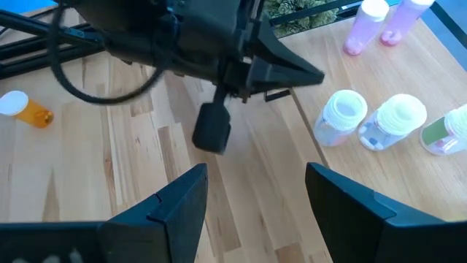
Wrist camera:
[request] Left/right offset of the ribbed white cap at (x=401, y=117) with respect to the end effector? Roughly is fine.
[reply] 13 centimeters to the right.
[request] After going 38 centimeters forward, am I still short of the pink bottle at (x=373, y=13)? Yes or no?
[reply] No.
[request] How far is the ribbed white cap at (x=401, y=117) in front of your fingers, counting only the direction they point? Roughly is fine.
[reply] Approx. 10 centimeters.
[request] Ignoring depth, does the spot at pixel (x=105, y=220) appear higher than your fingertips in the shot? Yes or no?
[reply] No.
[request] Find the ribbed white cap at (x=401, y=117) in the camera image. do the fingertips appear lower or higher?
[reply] Lower.
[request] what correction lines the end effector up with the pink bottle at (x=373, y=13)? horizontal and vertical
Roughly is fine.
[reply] 12 centimeters to the right; 8 centimeters up.
